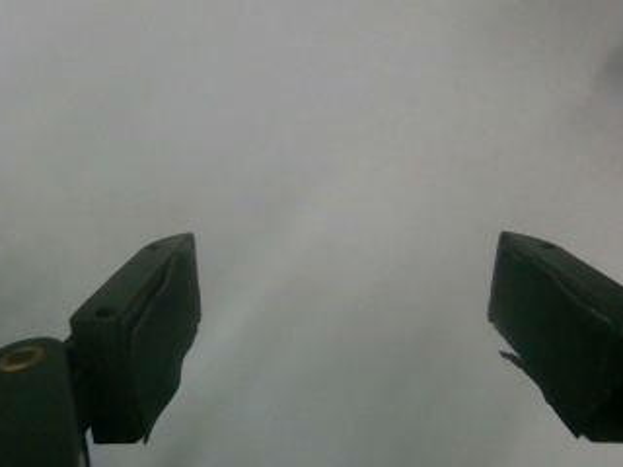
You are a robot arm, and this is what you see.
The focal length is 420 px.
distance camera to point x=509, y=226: 212 mm
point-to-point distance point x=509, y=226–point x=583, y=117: 84 mm
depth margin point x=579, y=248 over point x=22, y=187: 38 mm
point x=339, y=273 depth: 192 mm
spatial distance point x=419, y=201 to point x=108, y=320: 169 mm
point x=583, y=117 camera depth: 237 mm
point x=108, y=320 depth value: 64 mm
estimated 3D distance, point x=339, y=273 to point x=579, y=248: 126 mm
